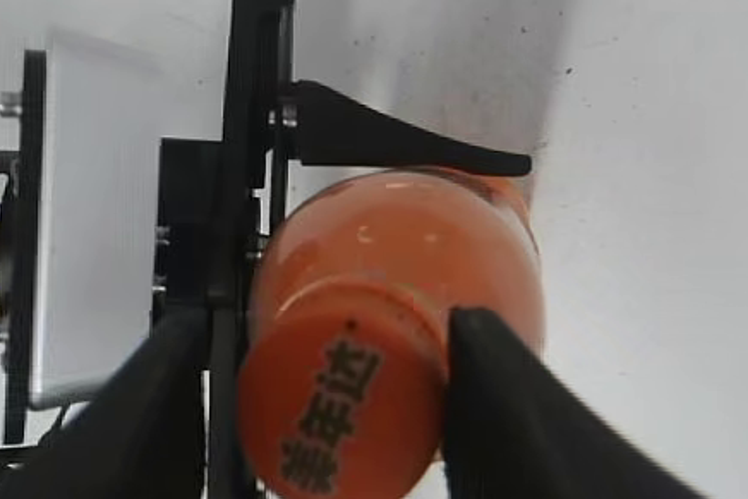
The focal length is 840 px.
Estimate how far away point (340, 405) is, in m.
0.113
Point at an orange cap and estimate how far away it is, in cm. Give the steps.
Pixel: (343, 374)
Opposite edges: (239, 398), (443, 398)
Span in pixels = 443 - 239 = 204 px
True span: about 2.8 cm
Distance = focal length * true span / span in pixels = 840 * 2.8 / 204 = 11.5 cm
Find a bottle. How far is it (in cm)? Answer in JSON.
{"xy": [374, 343], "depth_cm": 11.3}
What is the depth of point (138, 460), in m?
0.084
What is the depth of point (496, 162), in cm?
24.2
